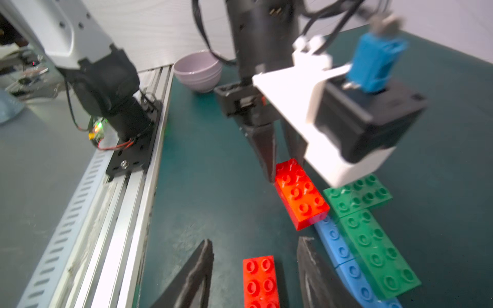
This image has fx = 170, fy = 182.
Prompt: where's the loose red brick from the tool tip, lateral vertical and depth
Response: Relative to the gripper's fingertips, the loose red brick is positioned 0.4 inches right, 3.9 inches down and 1.6 inches forward.

